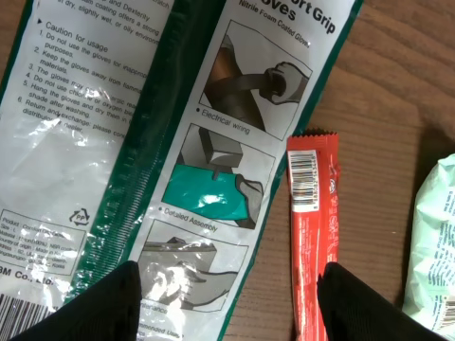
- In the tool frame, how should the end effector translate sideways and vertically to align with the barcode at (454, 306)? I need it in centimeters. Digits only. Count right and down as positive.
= 13.7, 8.4
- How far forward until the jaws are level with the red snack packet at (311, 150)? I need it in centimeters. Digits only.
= 7.7
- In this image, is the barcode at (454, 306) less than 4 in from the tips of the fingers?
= No
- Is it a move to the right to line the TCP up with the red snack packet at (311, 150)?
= Yes
